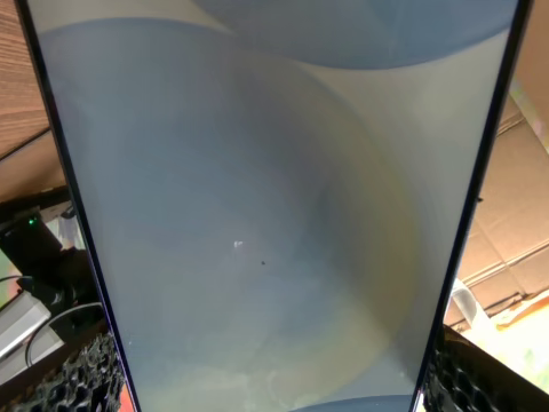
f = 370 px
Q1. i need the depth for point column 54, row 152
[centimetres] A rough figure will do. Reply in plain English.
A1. I'd estimate 47 cm.

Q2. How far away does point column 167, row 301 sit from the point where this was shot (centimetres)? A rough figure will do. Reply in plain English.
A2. About 8 cm.

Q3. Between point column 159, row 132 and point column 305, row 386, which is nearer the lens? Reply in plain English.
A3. Point column 159, row 132, I think.

